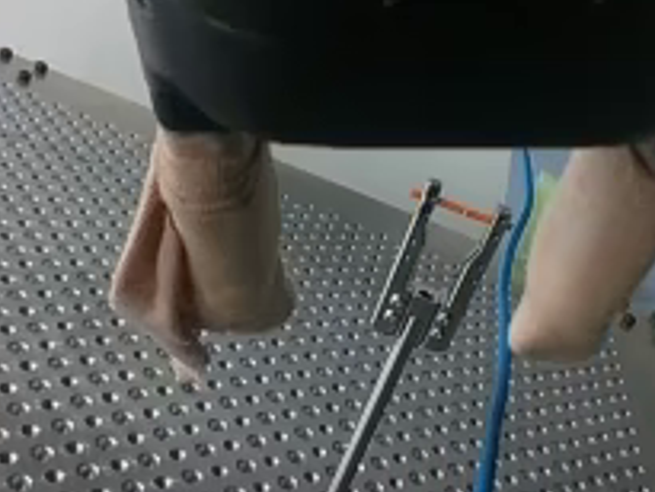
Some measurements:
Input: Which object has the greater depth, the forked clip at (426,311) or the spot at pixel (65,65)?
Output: spot at pixel (65,65)
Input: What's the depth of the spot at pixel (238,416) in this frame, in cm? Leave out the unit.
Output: 47.7
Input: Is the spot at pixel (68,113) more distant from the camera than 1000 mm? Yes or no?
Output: No
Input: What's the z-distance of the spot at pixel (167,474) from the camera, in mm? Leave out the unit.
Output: 424
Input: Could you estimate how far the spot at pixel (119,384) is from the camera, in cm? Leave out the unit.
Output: 46.7
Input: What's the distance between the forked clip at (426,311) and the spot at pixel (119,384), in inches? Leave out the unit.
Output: 6.8
